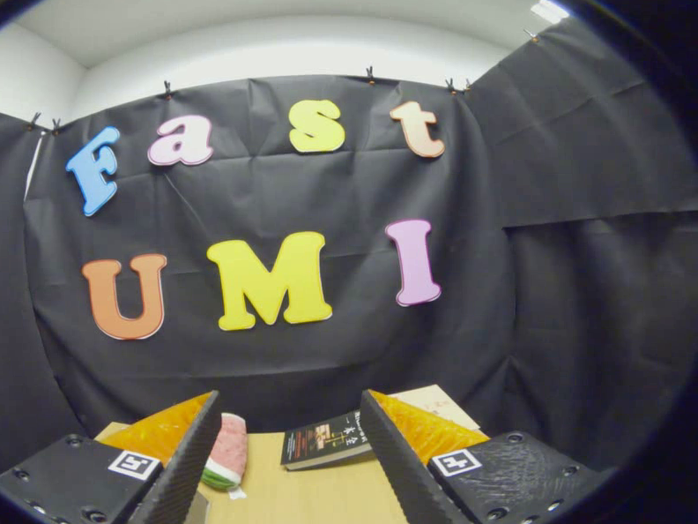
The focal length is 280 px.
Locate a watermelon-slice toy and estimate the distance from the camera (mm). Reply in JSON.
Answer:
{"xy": [228, 462], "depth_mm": 413}

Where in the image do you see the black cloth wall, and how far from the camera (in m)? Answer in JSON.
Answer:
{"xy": [272, 194], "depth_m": 0.830}

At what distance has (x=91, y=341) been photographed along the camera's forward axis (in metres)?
0.626

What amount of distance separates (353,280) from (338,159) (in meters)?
0.455

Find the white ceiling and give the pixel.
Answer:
[291,2]

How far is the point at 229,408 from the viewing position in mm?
736

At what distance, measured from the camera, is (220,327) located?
771 mm

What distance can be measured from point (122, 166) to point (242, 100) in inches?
20.61

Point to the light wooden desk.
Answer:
[308, 512]

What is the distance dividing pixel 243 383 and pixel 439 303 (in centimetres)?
71.1

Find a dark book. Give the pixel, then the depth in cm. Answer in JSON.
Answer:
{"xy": [326, 437], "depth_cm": 57.1}

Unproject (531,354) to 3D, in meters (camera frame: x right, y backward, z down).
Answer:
(0.727, -0.864, 0.385)

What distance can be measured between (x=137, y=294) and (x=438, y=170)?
1156 mm

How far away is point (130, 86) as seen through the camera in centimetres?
71.3

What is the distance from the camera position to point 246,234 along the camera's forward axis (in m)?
0.808

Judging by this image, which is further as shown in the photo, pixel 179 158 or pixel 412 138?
pixel 412 138

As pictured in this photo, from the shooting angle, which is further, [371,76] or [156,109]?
[371,76]

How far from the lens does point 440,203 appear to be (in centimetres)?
95.5

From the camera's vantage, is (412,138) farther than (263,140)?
Yes

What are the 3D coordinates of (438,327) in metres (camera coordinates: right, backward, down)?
(0.321, -0.939, 0.257)

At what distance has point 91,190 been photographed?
68.0 centimetres

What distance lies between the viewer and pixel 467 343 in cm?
94.8
